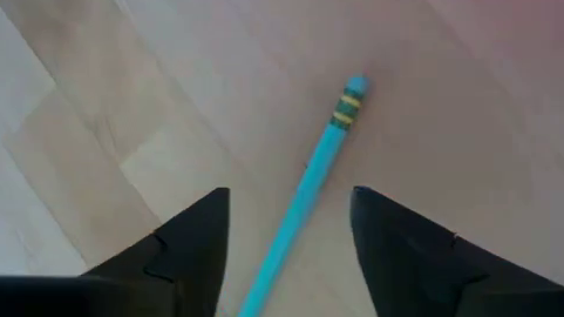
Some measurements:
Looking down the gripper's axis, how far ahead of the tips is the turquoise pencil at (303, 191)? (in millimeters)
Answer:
38
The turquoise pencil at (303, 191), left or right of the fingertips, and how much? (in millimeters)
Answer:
right by 9
